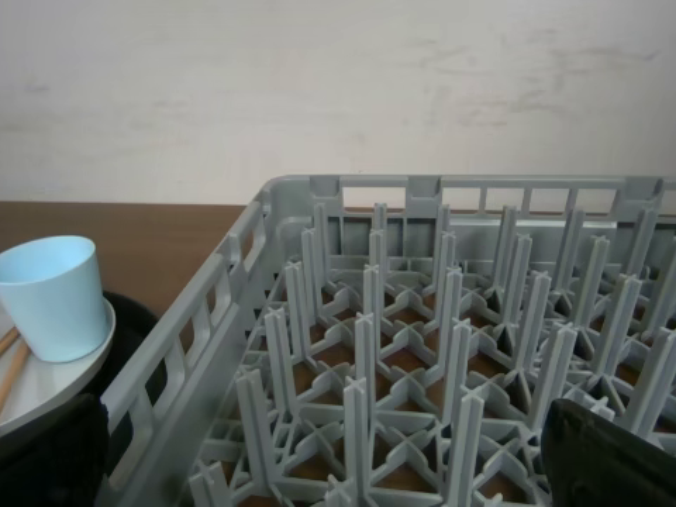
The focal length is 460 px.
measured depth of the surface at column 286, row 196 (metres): 0.457
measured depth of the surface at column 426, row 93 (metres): 0.557
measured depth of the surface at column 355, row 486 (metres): 0.241
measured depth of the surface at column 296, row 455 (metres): 0.270
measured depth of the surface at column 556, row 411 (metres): 0.092
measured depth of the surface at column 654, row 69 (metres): 0.509
